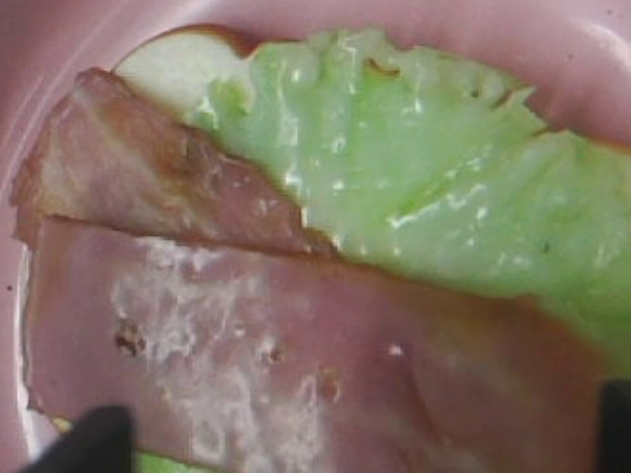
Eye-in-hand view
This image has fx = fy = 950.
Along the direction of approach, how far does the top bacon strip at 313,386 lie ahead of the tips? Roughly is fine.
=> 5cm.
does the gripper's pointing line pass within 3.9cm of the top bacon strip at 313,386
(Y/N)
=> Y.
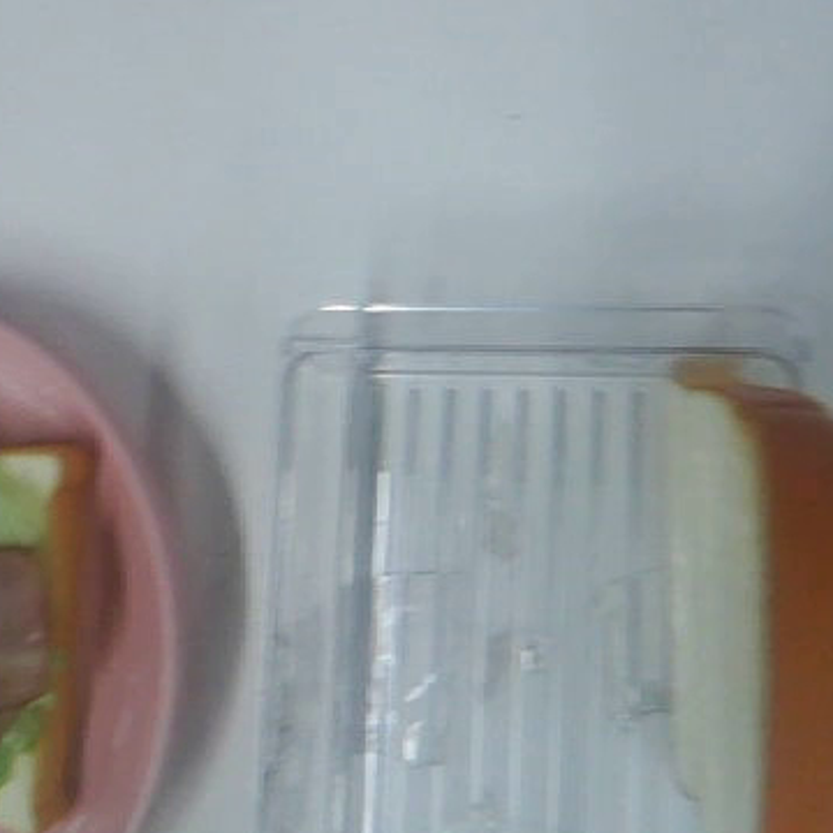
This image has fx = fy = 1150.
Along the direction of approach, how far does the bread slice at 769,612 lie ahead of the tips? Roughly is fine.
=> 6cm.
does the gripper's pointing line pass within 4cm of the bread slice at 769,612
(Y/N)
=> N.
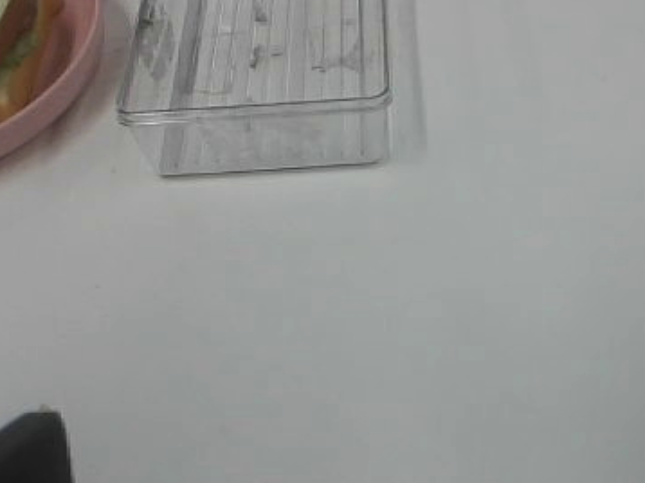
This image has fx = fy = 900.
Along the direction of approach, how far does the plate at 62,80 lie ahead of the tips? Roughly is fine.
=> 38cm.
